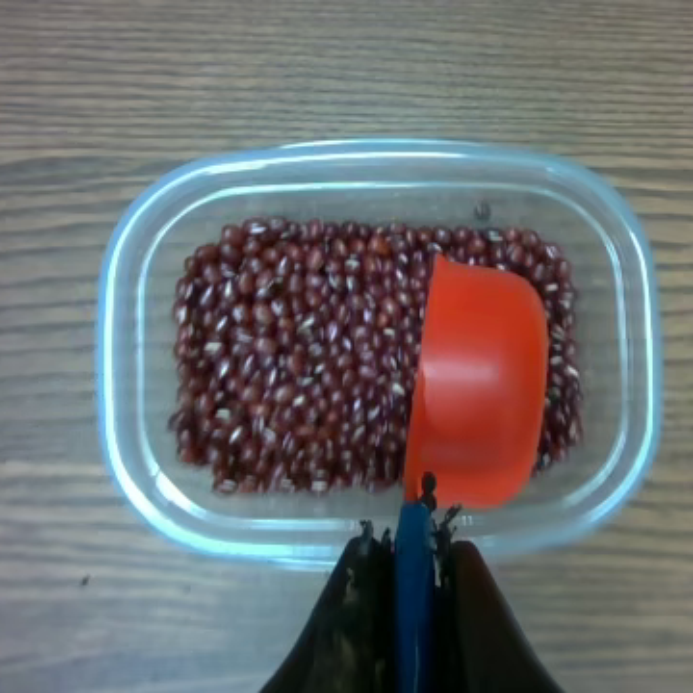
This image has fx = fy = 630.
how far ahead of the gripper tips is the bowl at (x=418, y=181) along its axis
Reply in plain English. Looks like 11.5 centimeters.
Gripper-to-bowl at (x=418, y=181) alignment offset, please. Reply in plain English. Move the gripper 0.5 centimeters left and 3.8 centimeters up.
